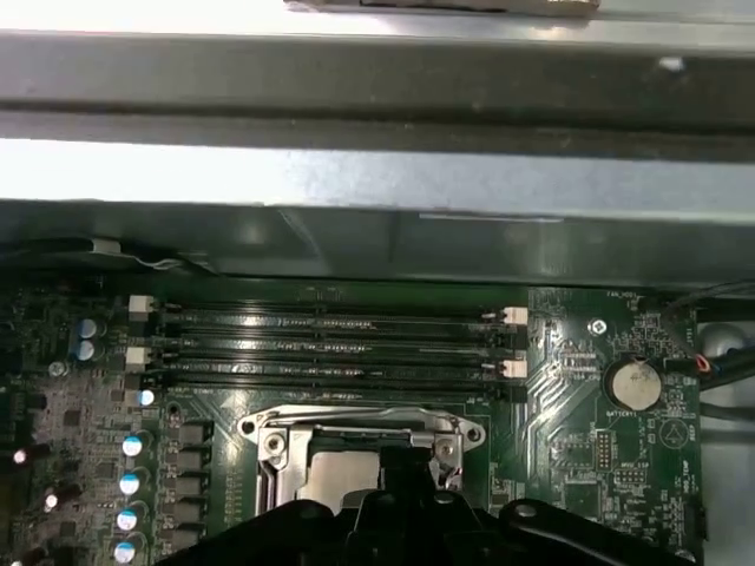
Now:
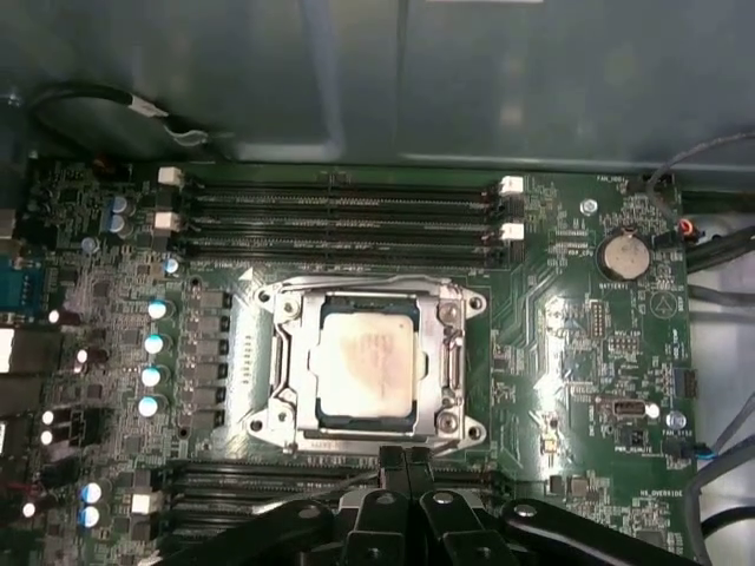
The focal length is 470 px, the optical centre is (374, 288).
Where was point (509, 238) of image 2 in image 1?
[511, 375]
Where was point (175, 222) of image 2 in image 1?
[148, 356]
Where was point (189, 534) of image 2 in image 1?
out of view
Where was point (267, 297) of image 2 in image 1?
[251, 427]
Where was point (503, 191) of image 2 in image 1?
[505, 321]
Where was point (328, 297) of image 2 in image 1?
[316, 431]
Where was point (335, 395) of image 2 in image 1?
hidden
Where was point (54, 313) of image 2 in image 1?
[22, 452]
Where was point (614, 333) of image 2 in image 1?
[620, 465]
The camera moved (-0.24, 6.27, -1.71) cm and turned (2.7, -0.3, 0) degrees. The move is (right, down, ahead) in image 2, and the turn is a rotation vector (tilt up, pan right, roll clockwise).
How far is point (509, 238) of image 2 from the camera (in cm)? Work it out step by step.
In image 1: (511, 375)
Lens distortion: small
Corrected for the turn = (511, 375) rotated by (-2.7, 0.3, 0) degrees = (515, 398)
Shift in y = 398 - 238 = 160 px
Pixels from centre = 398 - 288 = 110 px
Depth = (focal length · move down - pixels from centre · move ahead) / shift = (470 · 6.27 - 110 · (-1.71)) / 160 = (2946.9 - (-188.1)) / 160 = 3135 / 160 = 19.6 cm
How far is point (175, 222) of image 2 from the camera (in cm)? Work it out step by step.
In image 1: (148, 356)
Lens distortion: small
Corrected for the turn = (148, 356) rotated by (-2.7, 0.3, 0) degrees = (149, 379)
Shift in y = 379 - 222 = 157 px
Pixels from centre = 379 - 288 = 91 px
Depth = (focal length · move down - pixels from centre · move ahead) / shift = (470 · 6.27 - 91 · (-1.71)) / 157 = (2946.9 - (-155.61)) / 157 = 3102.51 / 157 = 19.8 cm
